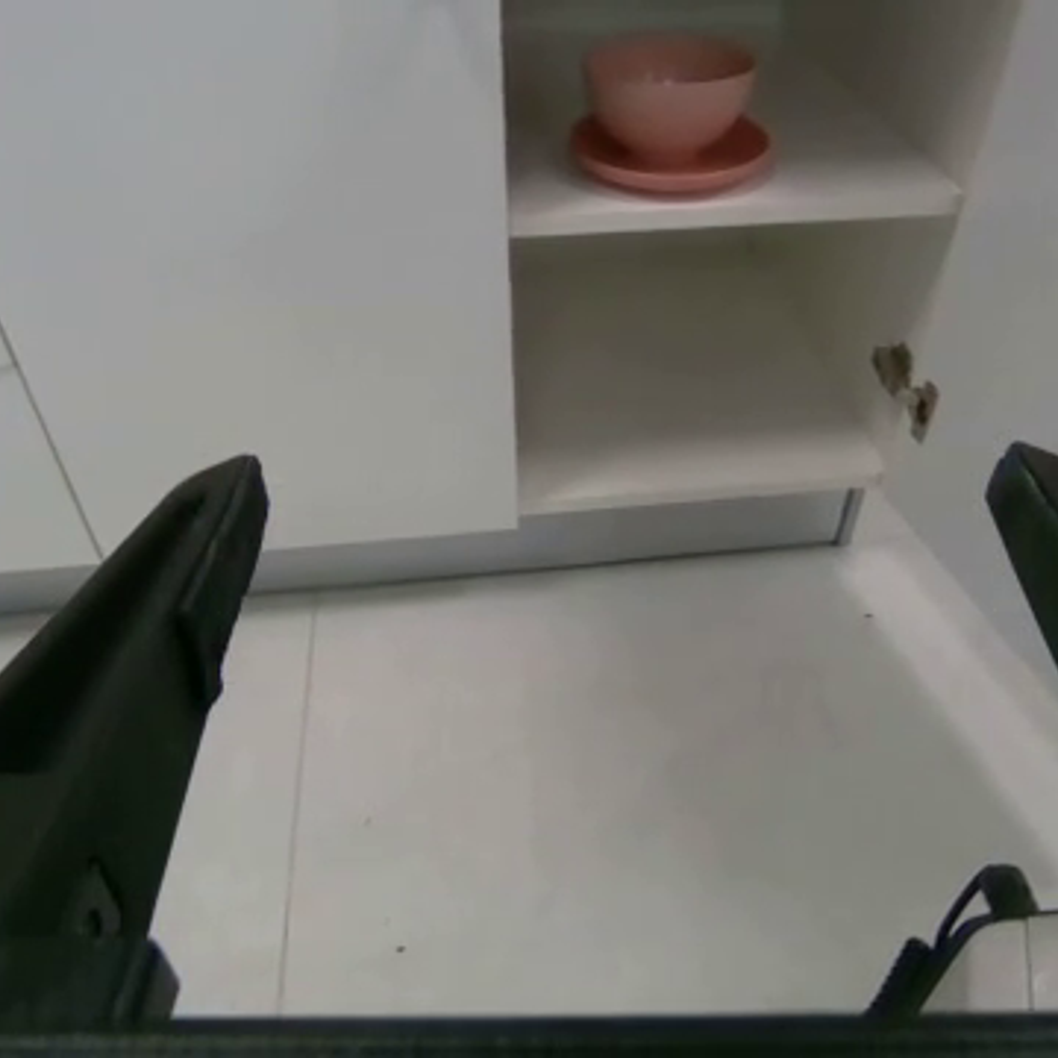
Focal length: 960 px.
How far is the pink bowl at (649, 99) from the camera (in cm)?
76.5
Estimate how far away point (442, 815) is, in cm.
80.9
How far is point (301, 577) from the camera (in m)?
0.979
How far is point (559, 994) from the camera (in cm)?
70.0
